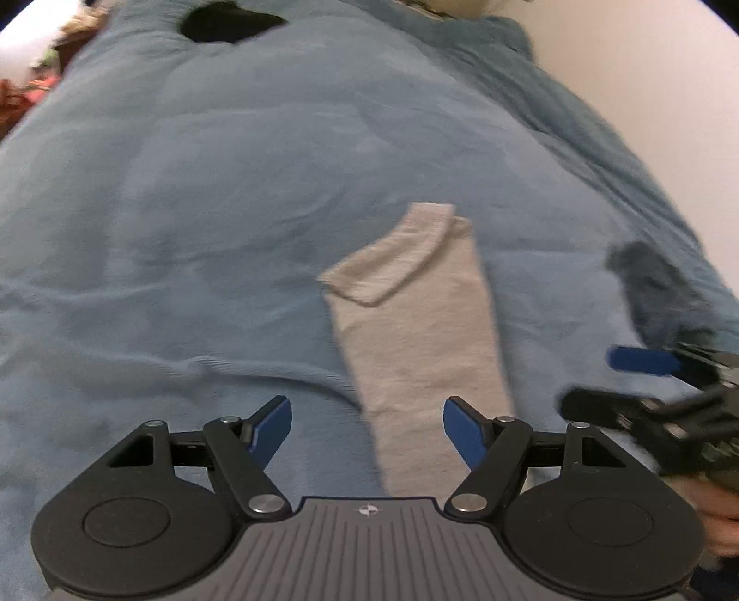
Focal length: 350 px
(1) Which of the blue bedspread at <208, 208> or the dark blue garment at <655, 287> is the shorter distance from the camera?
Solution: blue bedspread
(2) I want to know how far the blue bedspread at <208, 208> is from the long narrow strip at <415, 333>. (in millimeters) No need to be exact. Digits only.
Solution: 216
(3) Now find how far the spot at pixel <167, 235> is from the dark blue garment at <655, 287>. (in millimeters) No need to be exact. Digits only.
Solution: 619
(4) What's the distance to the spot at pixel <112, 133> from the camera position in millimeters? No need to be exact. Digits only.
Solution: 290
